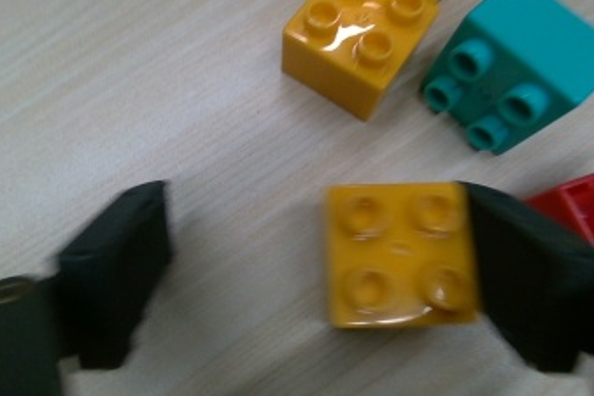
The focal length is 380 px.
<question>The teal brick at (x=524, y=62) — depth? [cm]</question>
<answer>8.4 cm</answer>
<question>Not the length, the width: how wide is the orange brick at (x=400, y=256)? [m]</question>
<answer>0.030 m</answer>
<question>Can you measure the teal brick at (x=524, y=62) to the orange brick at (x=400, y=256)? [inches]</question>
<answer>2.0 in</answer>
